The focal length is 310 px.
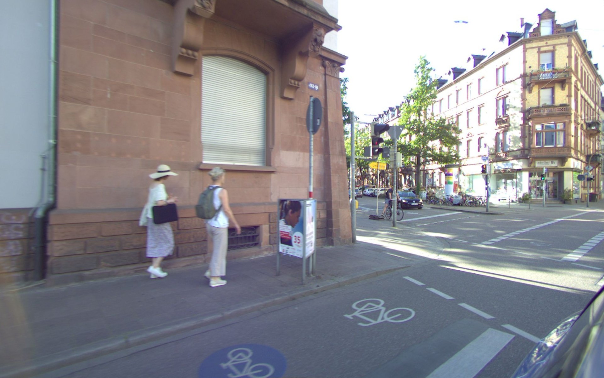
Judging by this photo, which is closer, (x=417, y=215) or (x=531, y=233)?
(x=531, y=233)

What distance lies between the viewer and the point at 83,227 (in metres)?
4.69

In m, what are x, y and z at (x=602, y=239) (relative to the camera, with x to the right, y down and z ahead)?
(8.84, 1.50, 9.06)

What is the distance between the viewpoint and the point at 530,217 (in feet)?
52.0

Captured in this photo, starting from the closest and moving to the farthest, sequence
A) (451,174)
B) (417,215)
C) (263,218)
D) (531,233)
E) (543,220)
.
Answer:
(263,218) → (531,233) → (543,220) → (417,215) → (451,174)

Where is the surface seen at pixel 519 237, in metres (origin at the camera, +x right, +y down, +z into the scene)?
(6.87, 1.55, 9.70)

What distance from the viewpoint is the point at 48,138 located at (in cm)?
489

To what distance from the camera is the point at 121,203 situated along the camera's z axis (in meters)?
5.11

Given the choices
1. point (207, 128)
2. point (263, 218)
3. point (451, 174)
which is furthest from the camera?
point (451, 174)

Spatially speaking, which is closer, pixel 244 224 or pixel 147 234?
pixel 147 234

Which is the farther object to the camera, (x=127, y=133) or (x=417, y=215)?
(x=417, y=215)

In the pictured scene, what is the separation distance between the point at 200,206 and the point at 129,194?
5.21ft

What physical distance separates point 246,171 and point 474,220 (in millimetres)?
12371

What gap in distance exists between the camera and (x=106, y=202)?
4.97 metres

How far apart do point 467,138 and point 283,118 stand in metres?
41.8

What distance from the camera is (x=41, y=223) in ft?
15.2

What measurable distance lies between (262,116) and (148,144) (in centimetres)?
266

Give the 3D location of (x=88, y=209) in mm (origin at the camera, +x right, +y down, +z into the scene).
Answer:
(-3199, 346, 4769)

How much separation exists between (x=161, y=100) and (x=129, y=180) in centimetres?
145

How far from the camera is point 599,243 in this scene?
27.7ft

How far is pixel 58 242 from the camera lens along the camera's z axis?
4510mm

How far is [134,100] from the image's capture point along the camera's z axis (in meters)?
5.22

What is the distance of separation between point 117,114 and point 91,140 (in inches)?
22.7
